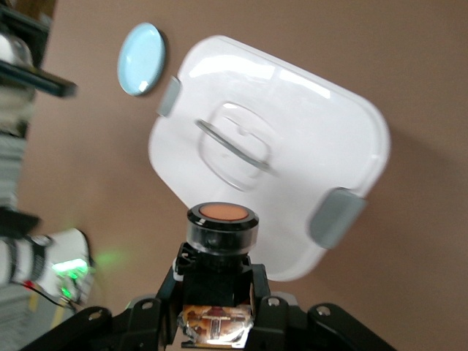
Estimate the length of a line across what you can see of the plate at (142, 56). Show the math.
Actual span ≈ 18.2 cm
Edges: (134, 95), (148, 23)
Apparent span = √((148 - 134)² + (95 - 23)²) = 73 px
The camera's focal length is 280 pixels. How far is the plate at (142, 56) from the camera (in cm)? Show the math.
Distance from the camera = focal length · actual span / apparent span = 280 · 18.2 / 73 = 69.8 cm
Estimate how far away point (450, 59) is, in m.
0.367
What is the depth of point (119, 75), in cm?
75.7
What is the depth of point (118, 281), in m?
0.747
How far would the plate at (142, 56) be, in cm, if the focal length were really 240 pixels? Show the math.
Distance from the camera = focal length · actual span / apparent span = 240 · 18.2 / 73 = 59.8 cm
